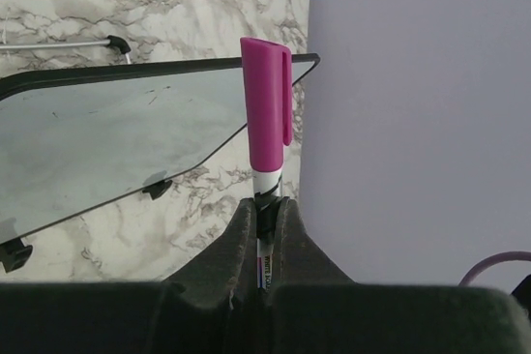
the purple cap measured length - 41 millimetres.
depth to the purple cap - 117 millimetres.
